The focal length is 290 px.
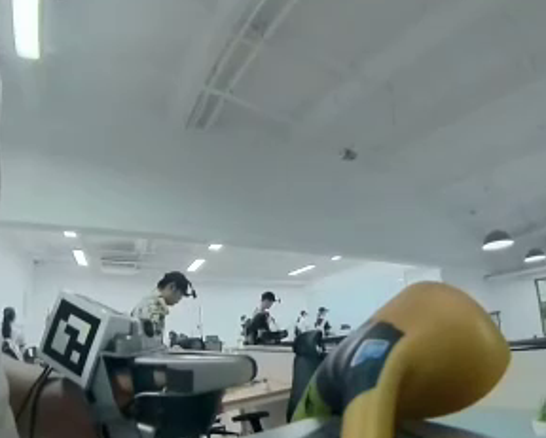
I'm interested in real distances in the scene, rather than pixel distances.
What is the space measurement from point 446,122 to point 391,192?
1.547m

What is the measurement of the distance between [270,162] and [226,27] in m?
1.745

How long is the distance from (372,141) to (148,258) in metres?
5.309

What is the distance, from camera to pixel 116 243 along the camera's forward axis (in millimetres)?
6284

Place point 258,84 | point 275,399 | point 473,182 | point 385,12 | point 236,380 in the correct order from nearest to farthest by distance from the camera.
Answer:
point 236,380, point 275,399, point 385,12, point 258,84, point 473,182

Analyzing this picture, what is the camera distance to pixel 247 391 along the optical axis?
1.794m

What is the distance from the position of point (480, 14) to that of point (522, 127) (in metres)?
2.030

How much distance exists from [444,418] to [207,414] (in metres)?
1.047

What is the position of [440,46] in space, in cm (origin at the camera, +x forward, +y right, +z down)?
(237.3, 152.9, -183.0)

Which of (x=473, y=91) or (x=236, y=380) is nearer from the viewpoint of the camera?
(x=236, y=380)

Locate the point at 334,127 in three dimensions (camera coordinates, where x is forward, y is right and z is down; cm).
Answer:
(366.6, 75.5, -120.8)

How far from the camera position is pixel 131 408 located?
223 mm

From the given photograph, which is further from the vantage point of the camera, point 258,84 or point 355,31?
point 258,84

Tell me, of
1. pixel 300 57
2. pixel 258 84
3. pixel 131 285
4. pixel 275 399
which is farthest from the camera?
pixel 131 285

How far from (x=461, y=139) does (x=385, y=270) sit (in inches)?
117.63

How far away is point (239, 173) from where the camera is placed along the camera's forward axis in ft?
11.710

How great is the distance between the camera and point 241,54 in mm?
2564

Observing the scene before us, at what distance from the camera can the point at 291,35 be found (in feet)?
8.240

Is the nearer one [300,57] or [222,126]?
[300,57]

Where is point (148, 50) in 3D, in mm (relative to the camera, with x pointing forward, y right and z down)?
(2561, -1198, -1538)

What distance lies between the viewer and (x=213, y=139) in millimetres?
3532

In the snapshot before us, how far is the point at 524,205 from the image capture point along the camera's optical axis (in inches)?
177.19

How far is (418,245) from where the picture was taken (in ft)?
14.980
